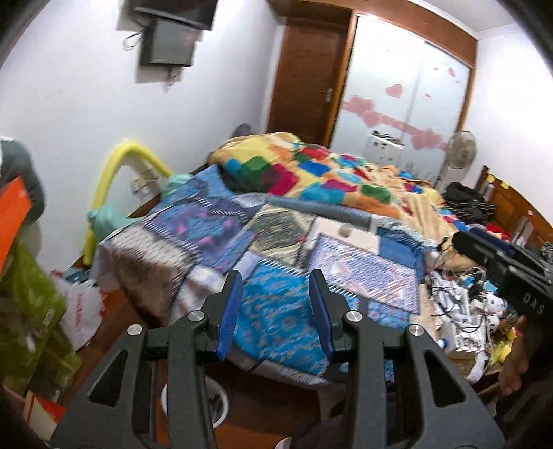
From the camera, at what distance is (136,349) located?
0.05m

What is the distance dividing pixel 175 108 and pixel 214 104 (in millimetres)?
524

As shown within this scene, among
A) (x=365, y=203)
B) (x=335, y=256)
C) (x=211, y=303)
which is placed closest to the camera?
(x=211, y=303)

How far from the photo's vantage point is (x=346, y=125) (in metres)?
1.99

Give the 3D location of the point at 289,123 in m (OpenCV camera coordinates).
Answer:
(0.179, -1.368, 2.715)

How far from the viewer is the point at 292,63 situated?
87.68 inches

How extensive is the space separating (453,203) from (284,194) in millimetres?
1244

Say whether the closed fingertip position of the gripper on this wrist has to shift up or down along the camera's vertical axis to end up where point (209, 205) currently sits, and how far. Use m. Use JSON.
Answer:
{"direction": "up", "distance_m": 0.086}

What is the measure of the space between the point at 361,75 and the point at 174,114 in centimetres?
180.1

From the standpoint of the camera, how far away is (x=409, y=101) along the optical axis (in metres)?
1.64

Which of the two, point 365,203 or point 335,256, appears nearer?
point 335,256

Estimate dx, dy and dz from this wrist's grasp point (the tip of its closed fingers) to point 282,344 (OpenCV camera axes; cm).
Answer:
(1.1, 21.1, 24.5)

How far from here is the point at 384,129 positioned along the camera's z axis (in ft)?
6.20

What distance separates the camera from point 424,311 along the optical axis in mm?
402

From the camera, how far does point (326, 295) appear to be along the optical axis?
9.5cm

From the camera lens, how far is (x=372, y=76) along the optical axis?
1625mm

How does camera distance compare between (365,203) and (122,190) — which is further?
(122,190)

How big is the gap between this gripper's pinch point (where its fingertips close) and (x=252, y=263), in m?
0.35

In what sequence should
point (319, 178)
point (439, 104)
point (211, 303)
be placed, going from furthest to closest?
1. point (439, 104)
2. point (319, 178)
3. point (211, 303)

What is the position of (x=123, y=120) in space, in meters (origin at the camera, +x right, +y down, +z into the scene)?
(-0.788, -0.525, 0.787)

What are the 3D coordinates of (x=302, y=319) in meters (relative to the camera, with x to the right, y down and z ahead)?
(0.052, 0.199, 0.399)

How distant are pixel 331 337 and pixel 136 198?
4.439 feet

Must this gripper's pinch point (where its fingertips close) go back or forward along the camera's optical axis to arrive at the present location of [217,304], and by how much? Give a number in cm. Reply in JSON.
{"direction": "back", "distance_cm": 4.1}

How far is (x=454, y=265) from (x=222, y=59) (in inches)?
81.44

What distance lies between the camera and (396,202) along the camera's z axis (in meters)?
0.79

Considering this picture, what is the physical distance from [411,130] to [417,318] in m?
2.18

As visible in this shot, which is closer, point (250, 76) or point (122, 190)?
point (122, 190)
